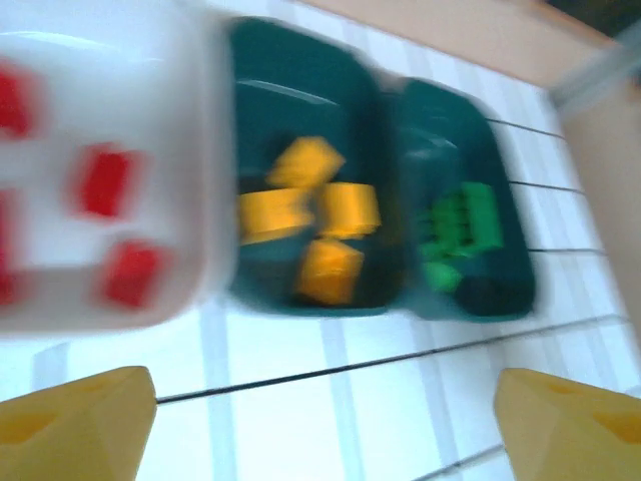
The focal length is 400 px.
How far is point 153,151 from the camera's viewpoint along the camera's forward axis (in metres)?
0.305

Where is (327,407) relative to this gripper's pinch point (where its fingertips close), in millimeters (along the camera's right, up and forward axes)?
(5, -95, 216)

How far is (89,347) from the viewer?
0.813 feet

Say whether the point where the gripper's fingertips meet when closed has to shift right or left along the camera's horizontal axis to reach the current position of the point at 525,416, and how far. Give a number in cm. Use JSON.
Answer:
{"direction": "right", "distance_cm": 4.2}

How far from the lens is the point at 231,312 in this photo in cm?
29.8

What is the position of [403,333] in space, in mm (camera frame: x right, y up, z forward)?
(78, -84, 367)

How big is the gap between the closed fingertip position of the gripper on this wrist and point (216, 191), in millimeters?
187

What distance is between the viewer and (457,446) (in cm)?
35.6

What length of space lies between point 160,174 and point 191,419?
17.8cm

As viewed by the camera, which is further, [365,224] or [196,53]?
[365,224]

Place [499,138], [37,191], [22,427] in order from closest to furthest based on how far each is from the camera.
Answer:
1. [22,427]
2. [37,191]
3. [499,138]

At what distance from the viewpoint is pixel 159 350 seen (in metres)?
0.266

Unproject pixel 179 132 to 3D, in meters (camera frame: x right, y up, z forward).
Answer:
(-0.113, 0.089, 0.321)

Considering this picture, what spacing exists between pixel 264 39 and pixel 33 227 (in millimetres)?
226

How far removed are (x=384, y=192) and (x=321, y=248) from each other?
80mm

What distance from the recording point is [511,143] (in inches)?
22.31

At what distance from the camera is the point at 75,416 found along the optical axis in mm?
67

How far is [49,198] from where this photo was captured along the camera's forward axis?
262 millimetres

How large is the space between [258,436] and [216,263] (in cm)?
13.4

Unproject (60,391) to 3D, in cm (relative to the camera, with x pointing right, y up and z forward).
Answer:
(-5.0, -2.9, 7.6)

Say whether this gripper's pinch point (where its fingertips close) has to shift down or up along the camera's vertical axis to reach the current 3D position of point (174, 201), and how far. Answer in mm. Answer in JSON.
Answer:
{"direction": "up", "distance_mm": 65}

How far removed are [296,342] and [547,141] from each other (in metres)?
0.543

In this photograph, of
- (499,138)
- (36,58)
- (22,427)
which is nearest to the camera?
(22,427)

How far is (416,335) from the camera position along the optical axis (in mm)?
374

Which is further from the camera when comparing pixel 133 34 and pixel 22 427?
pixel 133 34

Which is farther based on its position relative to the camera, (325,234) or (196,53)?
(325,234)

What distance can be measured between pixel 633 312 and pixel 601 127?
0.304 m
